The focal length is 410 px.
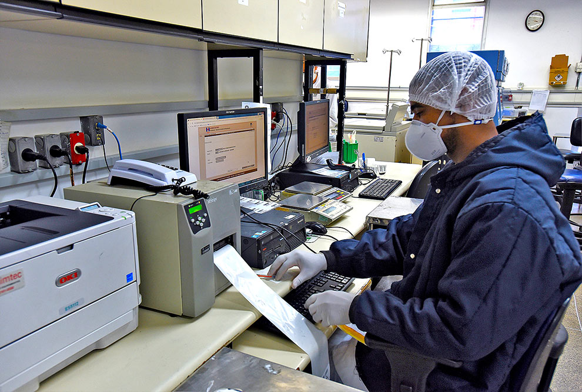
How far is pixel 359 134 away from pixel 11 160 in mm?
2764

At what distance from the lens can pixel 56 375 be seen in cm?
89

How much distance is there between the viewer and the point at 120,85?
5.22 ft

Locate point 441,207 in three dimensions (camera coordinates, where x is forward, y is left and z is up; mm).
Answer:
(1134, -415, -32)

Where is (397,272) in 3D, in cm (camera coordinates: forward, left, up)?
(140, -36, -26)

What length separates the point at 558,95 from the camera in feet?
18.0

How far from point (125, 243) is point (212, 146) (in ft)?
2.06

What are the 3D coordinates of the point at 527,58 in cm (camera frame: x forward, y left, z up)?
(549, -316, 184)

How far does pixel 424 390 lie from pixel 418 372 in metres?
0.05

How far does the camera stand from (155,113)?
176 centimetres

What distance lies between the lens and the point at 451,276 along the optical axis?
3.03 feet

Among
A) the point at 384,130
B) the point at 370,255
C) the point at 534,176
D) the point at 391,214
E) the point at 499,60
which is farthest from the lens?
the point at 499,60

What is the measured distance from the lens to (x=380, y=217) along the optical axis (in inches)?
72.4

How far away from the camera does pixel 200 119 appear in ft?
4.70

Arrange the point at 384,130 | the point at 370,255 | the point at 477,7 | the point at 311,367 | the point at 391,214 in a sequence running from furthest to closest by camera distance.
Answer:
the point at 477,7 → the point at 384,130 → the point at 391,214 → the point at 370,255 → the point at 311,367

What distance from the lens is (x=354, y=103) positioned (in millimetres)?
6441

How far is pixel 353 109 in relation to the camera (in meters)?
6.34

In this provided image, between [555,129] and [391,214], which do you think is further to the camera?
[555,129]

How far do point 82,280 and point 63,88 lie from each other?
82 cm

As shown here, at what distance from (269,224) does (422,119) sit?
61 centimetres

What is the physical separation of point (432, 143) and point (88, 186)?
102 centimetres

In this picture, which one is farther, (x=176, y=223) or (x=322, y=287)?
(x=322, y=287)

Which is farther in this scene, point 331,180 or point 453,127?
point 331,180
